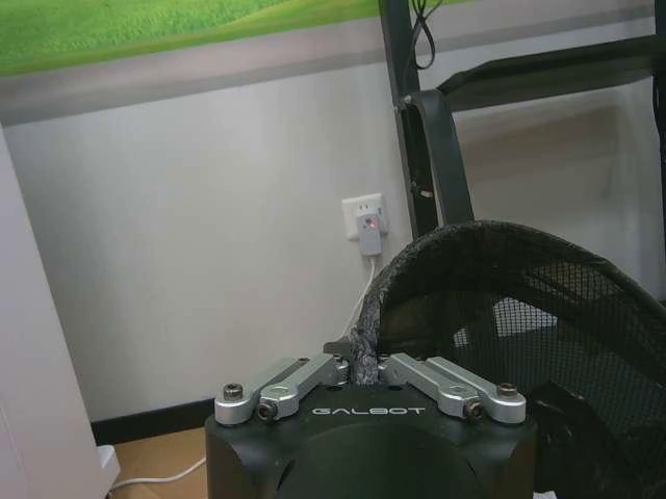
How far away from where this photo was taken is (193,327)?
860mm

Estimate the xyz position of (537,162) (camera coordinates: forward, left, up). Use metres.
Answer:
(0.856, -0.429, 0.195)

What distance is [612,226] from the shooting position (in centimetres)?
89.2

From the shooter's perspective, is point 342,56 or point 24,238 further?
point 342,56

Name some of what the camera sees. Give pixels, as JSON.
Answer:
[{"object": "bin", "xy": [541, 301]}]

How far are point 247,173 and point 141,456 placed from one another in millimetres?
606

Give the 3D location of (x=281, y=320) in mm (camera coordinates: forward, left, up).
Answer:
(870, 110, -139)

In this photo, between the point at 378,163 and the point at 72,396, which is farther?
the point at 378,163

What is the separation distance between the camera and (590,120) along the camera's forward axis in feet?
2.788

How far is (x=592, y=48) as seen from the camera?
534 mm

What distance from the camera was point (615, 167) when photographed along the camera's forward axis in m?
0.871

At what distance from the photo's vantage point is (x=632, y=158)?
87.0cm

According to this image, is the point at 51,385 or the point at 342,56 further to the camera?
the point at 342,56

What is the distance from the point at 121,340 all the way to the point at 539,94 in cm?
94.5

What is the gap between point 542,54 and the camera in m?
0.524

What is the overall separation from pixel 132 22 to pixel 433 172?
0.630m

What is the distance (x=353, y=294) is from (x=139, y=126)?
0.540m

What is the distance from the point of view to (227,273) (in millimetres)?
847
